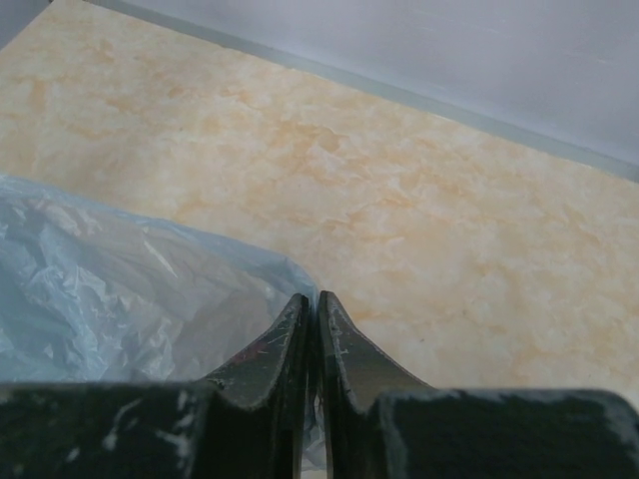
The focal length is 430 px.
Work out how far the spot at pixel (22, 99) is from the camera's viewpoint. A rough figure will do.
53 centimetres
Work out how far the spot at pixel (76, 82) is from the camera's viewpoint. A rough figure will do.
54 centimetres
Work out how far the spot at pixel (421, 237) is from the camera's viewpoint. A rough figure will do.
42 centimetres
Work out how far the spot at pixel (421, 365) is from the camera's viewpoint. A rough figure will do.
37 centimetres
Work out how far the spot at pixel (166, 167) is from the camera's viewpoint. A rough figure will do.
48 centimetres
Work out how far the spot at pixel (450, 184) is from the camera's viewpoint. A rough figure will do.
45 centimetres
